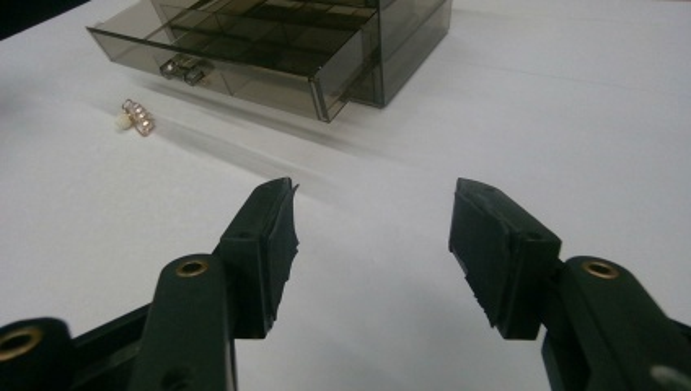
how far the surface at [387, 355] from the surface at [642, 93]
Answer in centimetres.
Roughly 24.2 cm.
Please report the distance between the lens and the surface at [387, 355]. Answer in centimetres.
That's 14.5 cm.
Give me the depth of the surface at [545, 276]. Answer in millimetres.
About 70 mm.
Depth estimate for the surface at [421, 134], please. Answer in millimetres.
237 mm.
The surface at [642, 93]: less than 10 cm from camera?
no
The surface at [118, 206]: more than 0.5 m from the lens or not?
no
